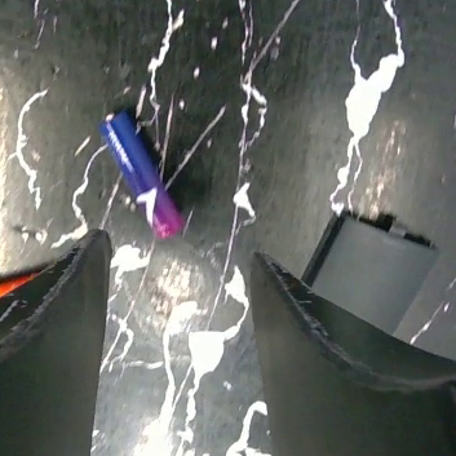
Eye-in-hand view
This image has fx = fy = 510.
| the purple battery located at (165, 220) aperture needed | 1.0 centimeters. |
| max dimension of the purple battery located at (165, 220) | 4.4 centimeters. |
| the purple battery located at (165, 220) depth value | 16.9 centimeters. |
